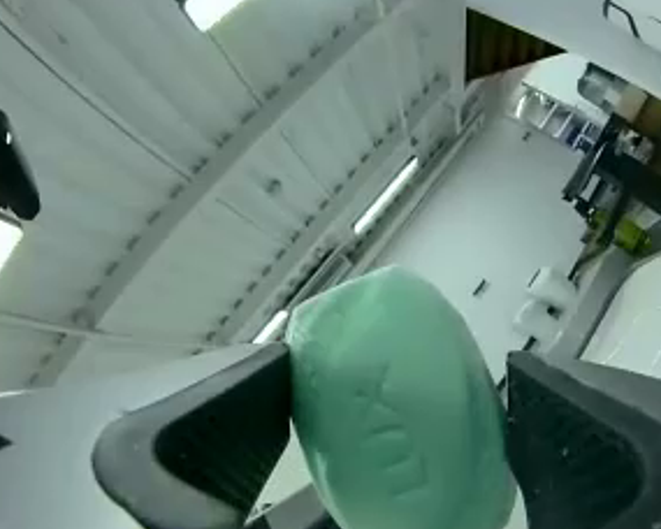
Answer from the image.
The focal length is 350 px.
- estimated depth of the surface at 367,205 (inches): 168.9
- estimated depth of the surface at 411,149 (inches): 155.5
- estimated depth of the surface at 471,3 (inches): 104.1
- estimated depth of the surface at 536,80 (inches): 153.2
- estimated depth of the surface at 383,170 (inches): 159.0
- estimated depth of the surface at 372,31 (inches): 88.3
